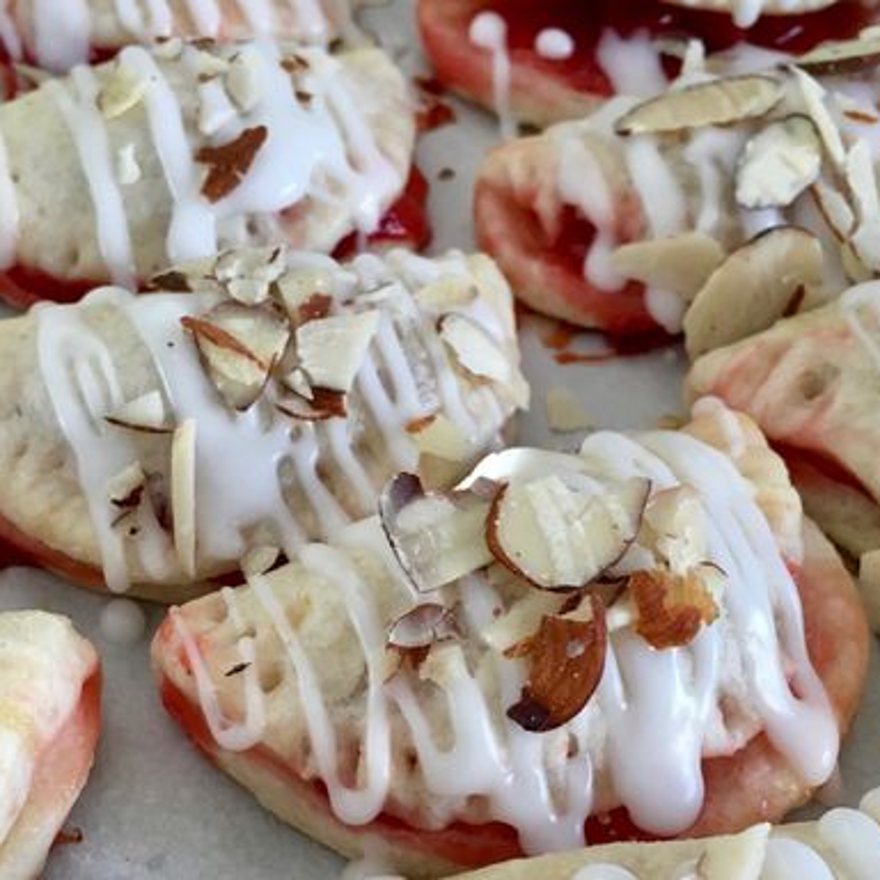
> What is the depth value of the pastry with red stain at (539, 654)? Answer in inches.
12.5 inches.
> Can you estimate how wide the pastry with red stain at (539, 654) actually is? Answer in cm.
4.7 centimetres.
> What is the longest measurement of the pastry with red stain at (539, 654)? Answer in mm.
82 millimetres.
